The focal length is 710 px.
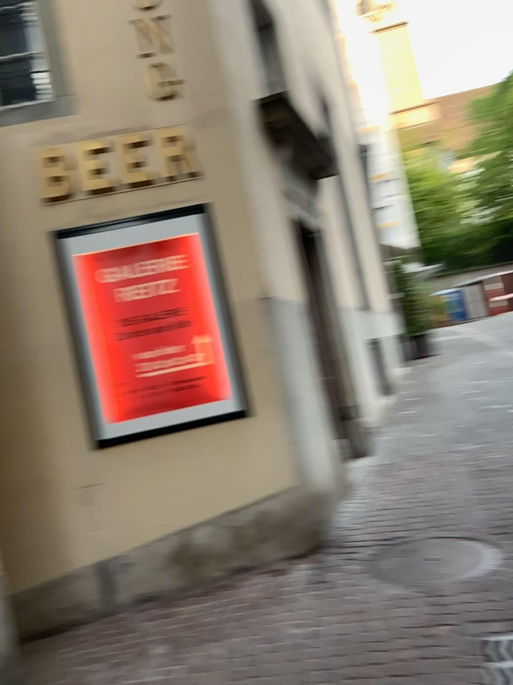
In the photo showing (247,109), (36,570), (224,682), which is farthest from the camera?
(247,109)

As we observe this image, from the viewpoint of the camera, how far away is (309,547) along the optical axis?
471cm

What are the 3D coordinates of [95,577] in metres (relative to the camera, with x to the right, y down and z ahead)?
(-1.02, 1.49, 4.51)

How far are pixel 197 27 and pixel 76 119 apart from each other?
41.4 inches

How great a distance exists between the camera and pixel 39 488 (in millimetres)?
4529

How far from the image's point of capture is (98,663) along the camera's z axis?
3701 millimetres

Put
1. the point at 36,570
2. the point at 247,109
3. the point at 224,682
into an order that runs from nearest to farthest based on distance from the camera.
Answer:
the point at 224,682 < the point at 36,570 < the point at 247,109

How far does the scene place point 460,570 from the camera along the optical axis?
388 centimetres

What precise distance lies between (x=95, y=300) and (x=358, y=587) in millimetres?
2431

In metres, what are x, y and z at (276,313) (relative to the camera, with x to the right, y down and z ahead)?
(0.13, -0.19, 4.70)

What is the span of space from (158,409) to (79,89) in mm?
2189

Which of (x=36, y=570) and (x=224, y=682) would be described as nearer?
(x=224, y=682)

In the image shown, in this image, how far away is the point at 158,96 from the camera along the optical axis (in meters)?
4.71

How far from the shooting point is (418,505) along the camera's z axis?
5.02 metres

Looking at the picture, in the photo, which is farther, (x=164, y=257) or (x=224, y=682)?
(x=164, y=257)

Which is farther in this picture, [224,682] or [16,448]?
[16,448]

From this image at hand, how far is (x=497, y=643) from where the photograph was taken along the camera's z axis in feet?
10.1

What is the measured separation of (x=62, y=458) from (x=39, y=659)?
1.18m

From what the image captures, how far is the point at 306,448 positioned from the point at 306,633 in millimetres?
1468

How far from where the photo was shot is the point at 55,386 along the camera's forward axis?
15.0ft

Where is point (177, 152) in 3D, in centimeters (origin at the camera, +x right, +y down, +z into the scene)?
(-52, -127, 468)

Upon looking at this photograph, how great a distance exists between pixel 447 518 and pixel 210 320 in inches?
80.1

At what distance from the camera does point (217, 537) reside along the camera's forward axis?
4.60m
